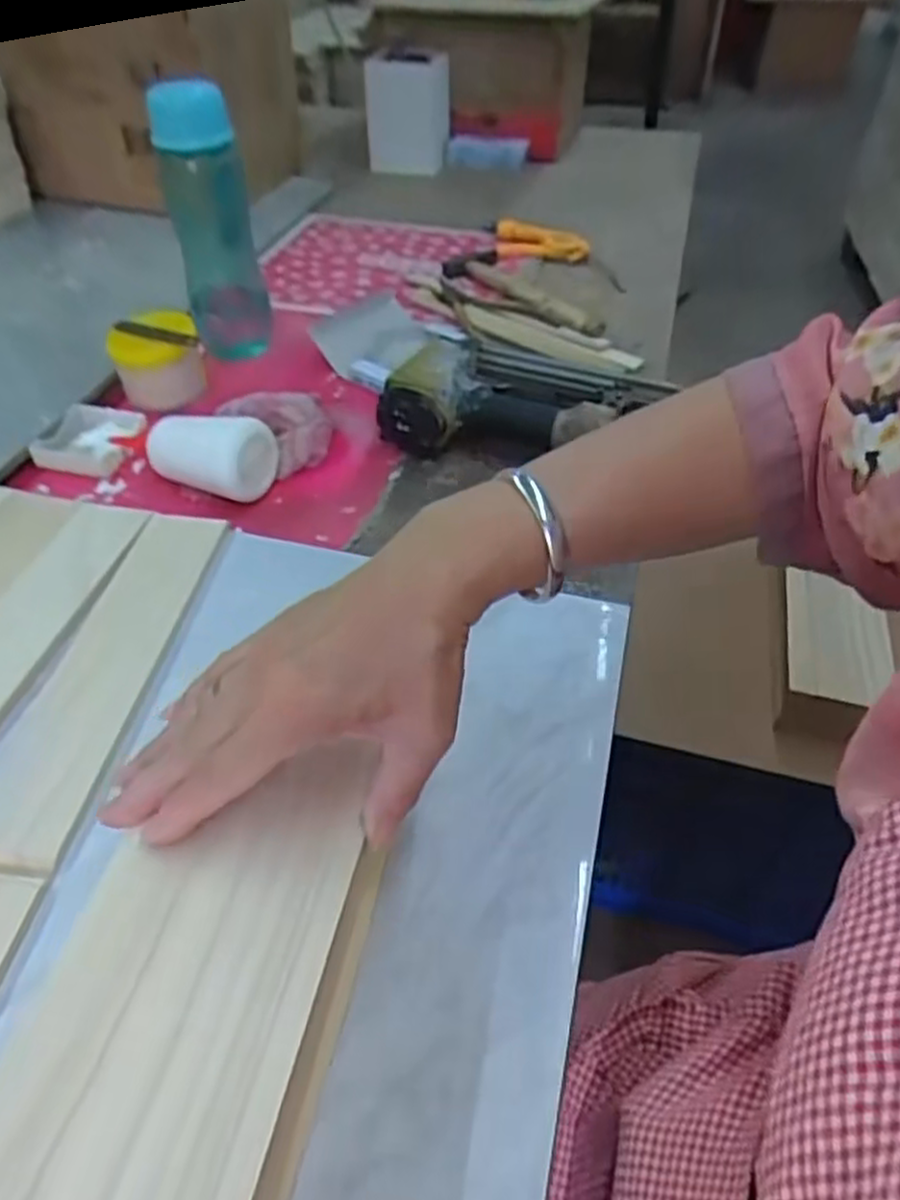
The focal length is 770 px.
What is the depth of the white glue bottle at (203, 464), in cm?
62.3
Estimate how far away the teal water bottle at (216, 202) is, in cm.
72.1
